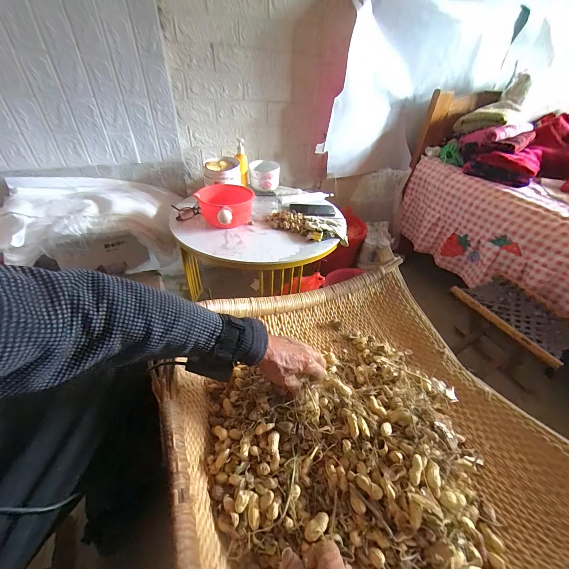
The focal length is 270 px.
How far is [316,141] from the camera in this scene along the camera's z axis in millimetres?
1199

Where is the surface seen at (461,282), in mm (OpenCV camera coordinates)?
(819, -11, 1245)

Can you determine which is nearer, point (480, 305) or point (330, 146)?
point (480, 305)

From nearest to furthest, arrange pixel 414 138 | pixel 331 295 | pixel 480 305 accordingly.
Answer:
1. pixel 331 295
2. pixel 480 305
3. pixel 414 138

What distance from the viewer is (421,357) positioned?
642 mm

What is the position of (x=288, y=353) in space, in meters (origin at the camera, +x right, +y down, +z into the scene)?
(0.006, 0.109, 0.423)

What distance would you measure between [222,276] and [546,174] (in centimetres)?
155.4

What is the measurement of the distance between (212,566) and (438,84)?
5.951 ft

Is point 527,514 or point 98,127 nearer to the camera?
point 527,514

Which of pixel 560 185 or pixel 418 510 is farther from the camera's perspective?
pixel 560 185

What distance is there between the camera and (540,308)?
0.871 metres

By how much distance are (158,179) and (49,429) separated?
0.960 meters

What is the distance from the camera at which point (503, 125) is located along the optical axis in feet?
3.803

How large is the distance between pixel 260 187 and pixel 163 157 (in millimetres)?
389

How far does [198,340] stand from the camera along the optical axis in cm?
35.7

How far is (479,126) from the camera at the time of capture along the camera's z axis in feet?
4.027

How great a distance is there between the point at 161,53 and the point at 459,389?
1283mm

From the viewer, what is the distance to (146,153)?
3.350ft

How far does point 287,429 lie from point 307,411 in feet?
0.148

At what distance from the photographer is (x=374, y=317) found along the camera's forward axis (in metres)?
0.741

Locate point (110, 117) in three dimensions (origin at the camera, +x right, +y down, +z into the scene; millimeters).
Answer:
(-590, -566, 912)

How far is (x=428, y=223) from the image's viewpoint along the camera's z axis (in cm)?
132.5

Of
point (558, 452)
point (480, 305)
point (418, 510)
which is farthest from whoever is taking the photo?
point (480, 305)
